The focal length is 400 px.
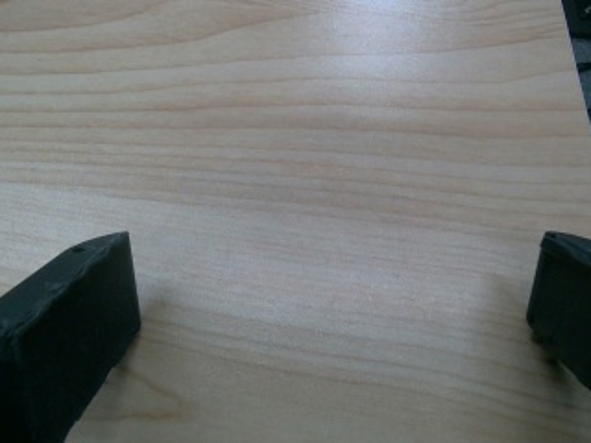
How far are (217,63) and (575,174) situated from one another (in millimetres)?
117

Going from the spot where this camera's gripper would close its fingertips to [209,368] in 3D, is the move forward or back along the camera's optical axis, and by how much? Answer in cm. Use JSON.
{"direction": "back", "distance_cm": 2.0}

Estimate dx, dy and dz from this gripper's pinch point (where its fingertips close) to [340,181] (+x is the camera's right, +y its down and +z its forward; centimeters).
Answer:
(0.3, -1.8, 0.2)

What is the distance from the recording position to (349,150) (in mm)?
120

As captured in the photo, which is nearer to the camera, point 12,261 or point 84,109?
point 12,261

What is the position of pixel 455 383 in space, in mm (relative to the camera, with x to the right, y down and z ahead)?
(36, 37, 90)

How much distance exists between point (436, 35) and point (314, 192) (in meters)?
0.078

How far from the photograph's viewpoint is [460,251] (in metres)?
0.104

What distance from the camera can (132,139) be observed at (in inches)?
4.81

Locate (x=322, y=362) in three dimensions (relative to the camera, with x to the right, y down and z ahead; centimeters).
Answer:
(0.6, 3.3, 9.3)

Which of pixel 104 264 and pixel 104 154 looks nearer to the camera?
pixel 104 264

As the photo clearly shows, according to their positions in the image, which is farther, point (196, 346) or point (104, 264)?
point (196, 346)

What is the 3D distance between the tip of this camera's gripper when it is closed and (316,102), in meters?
0.047

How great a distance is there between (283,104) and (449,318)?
8.0 centimetres

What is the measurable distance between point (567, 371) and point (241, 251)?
3.25 inches

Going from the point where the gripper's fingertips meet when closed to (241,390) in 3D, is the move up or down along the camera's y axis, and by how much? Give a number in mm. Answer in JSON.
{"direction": "down", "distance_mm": 32}

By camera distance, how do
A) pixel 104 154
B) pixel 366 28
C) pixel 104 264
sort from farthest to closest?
pixel 366 28 > pixel 104 154 > pixel 104 264

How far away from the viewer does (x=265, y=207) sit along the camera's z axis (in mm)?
111

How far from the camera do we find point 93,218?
0.110 metres

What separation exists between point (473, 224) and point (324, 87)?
63 millimetres

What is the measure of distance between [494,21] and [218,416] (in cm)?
15.7

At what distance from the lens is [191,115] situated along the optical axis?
126 mm

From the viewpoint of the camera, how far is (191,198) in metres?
0.113

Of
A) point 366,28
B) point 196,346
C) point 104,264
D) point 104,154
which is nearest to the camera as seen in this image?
point 104,264

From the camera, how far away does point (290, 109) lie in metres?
0.127

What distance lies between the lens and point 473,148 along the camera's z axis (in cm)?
11.9

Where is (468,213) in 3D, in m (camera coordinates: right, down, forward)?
(0.047, -0.002, 0.110)
